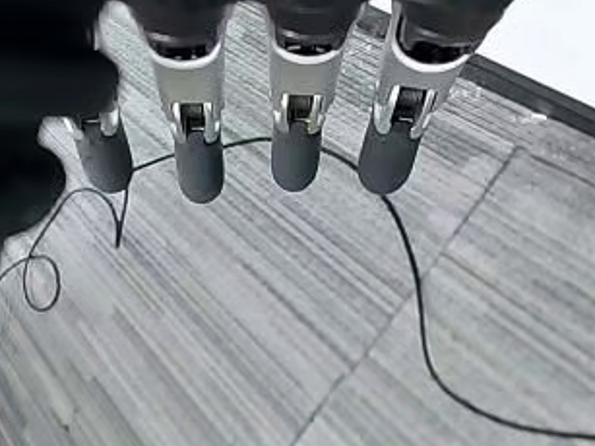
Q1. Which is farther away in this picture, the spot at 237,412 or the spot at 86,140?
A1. The spot at 237,412.

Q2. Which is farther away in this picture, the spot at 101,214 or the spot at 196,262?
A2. The spot at 101,214.

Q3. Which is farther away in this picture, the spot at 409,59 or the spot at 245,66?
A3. The spot at 245,66.

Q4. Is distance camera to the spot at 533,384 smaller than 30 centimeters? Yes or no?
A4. No.

